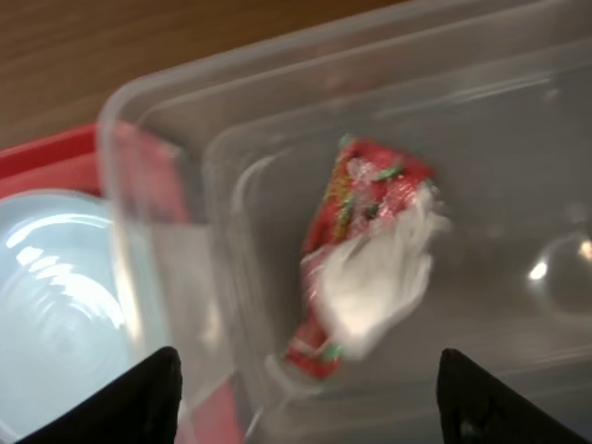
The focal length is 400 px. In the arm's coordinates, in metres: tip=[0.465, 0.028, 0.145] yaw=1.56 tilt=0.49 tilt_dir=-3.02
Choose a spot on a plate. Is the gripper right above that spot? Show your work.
Plate: at (25, 345)
Going straight down, the gripper lands at: (324, 299)
Error right in the picture ≈ -0.195 m
Error up in the picture ≈ -0.037 m
Picture right, in the arm's axes = (cos(yaw), sin(yaw)) = (cos(1.56), sin(1.56)) = (0.011, 1.000)
Picture up, in the arm's axes = (-sin(yaw), cos(yaw)) = (-1.000, 0.011)
Move = error right × picture right + error up × picture up = -0.195 × (0.011, 1.000) + (-0.037) × (-1.000, 0.011) = (0.035, -0.195) m
Goal = tip + move = (0.465, 0.028) + (0.035, -0.195) = (0.500, -0.167) m
Distance to move = √(0.035² + (-0.195)²) = 0.198 m
Lined up (within 0.02 m)? 0.198 ≥ 0.02, so no
